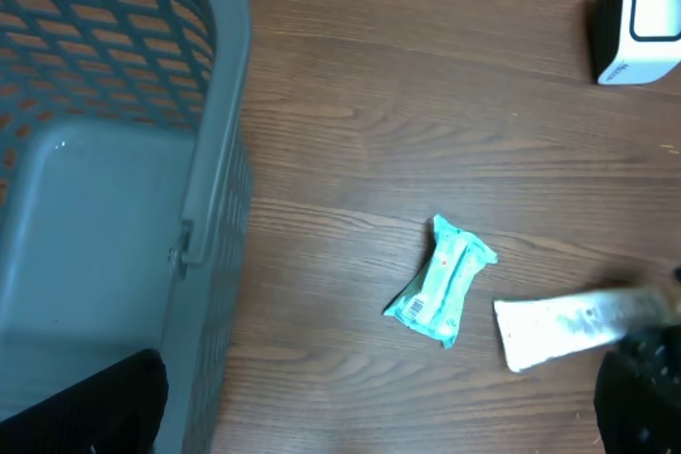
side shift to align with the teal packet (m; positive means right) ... +0.06
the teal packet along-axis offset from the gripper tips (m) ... 0.29
